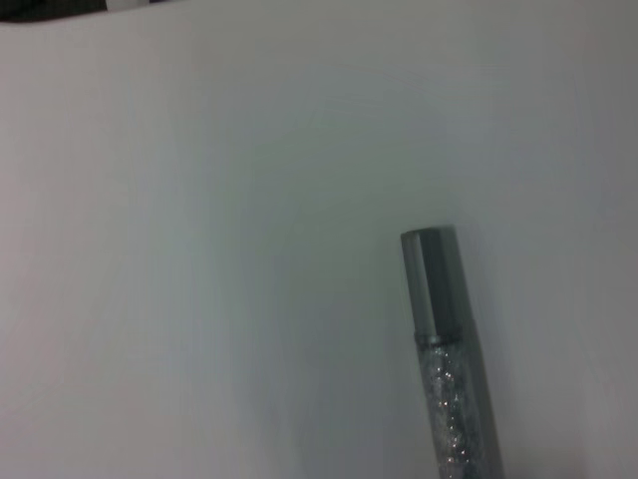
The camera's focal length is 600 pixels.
Prompt: Please tell me the depth of the spot at pixel <243, 332> as seen from the camera.
1) 34 cm
2) 18 cm
Response: 2) 18 cm

Prompt: Need depth of the spot at pixel <305, 206> from the camera.
1) 18 cm
2) 89 cm
3) 31 cm
4) 52 cm
Response: 1) 18 cm

Prompt: Give the depth of the spot at pixel <38, 279> relative to the camera.
1) 48 cm
2) 10 cm
3) 29 cm
4) 17 cm
Response: 4) 17 cm

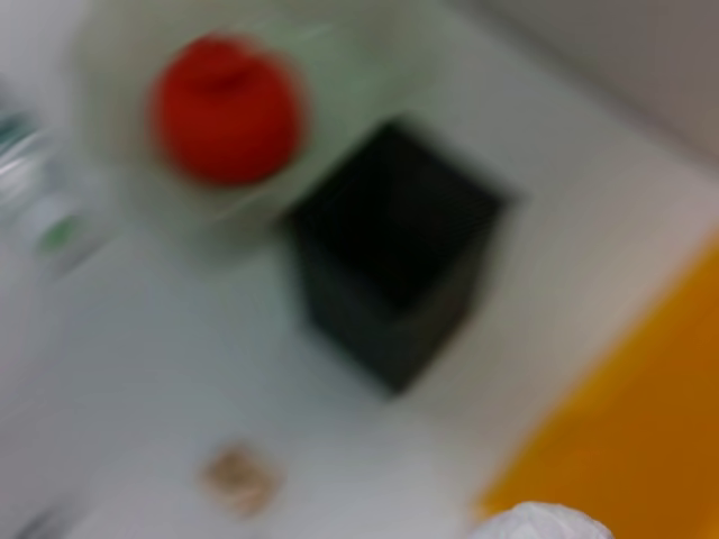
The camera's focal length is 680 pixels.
Prompt: Please tell me the depth of the spot at pixel <604, 155> as seen from the camera.
1) 22 cm
2) 42 cm
Response: 2) 42 cm

Prompt: Need depth of the spot at pixel <26, 17> from the camera.
1) 48 cm
2) 24 cm
Response: 1) 48 cm

Prompt: Give the depth of the spot at pixel <554, 284> relative to the camera.
1) 38 cm
2) 18 cm
Response: 1) 38 cm

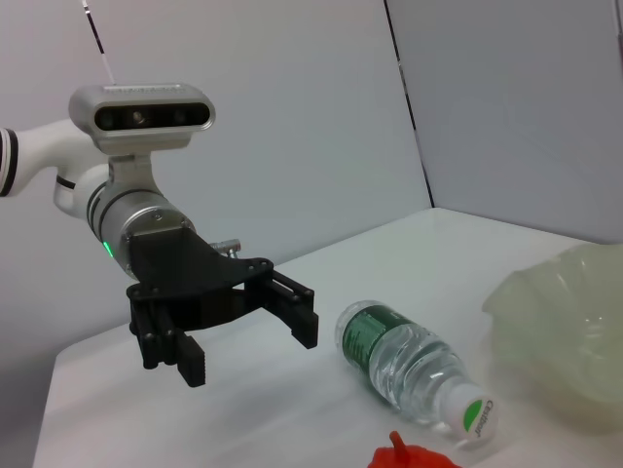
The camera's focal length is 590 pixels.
Prompt: Please tell me the depth of the spot at pixel <203, 84> as seen from the camera.
1) 81 cm
2) 169 cm
Response: 1) 81 cm

Prompt: Need depth of the spot at pixel <603, 53> from the camera.
1) 27 cm
2) 54 cm
Response: 2) 54 cm

Prompt: Give the depth of the spot at pixel <443, 218> relative to the camera.
1) 40 cm
2) 88 cm
Response: 2) 88 cm

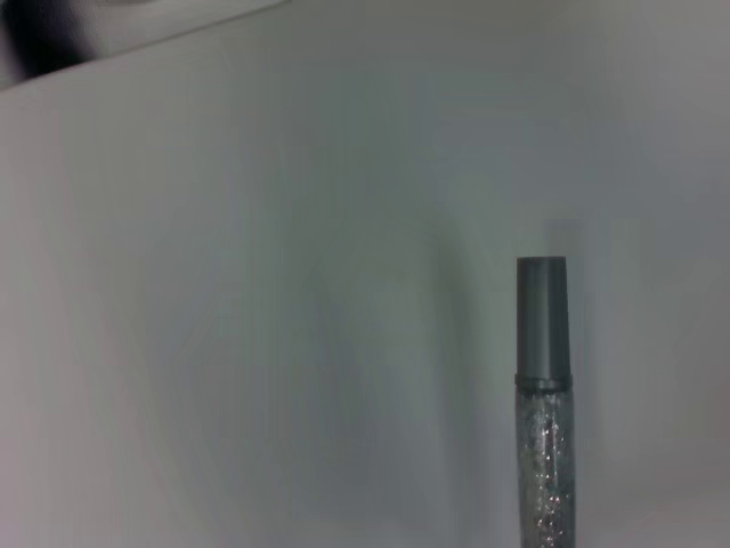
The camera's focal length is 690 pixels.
Prompt: Please tell me the depth of the spot at pixel <439, 228> as seen from the camera.
1) 7 cm
2) 23 cm
3) 13 cm
4) 42 cm
Response: 2) 23 cm

Prompt: Need depth of the spot at pixel <331, 520> from the camera.
1) 37 cm
2) 22 cm
Response: 2) 22 cm

Prompt: Give the depth of the spot at pixel <388, 303> relative to the camera.
1) 22 cm
2) 11 cm
Response: 1) 22 cm

